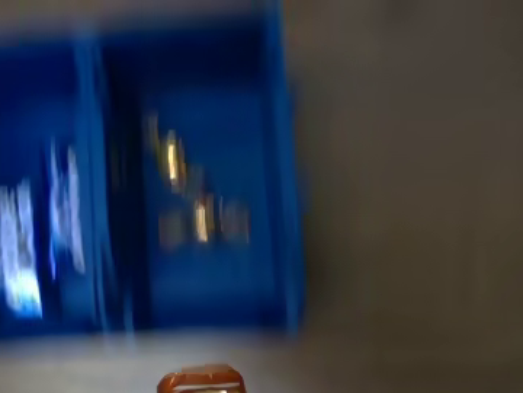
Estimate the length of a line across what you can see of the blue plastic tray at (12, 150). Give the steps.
Physical size ≈ 16.4 cm
Endpoints: (6, 40), (24, 335)
Size in the image = √((24 - 6)² + (335 - 40)²) = 296 px
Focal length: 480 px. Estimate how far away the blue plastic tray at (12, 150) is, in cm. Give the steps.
Depth = focal length × physical size / size in the image = 480 × 16.4 / 296 = 26.6 cm
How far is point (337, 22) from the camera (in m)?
0.308
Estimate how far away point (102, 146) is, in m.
0.233
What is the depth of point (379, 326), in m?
0.284
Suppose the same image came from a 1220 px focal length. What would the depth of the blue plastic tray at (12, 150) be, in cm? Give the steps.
Depth = focal length × physical size / size in the image = 1220 × 16.4 / 296 = 67.6 cm
